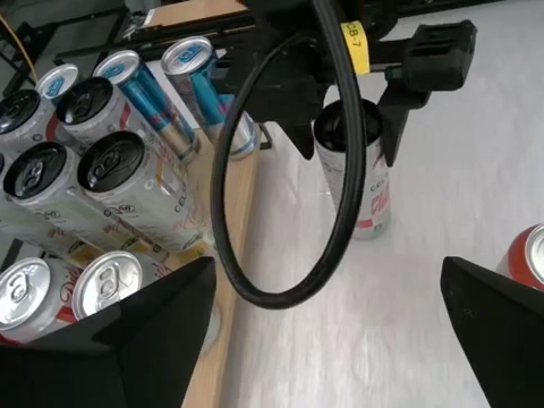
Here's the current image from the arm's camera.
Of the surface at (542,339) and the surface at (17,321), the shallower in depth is the surface at (542,339).
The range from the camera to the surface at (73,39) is 278 centimetres.
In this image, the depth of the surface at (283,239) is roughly 43 centimetres.
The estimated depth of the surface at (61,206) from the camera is 29 centimetres.
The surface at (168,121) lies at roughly 42 centimetres from the camera.
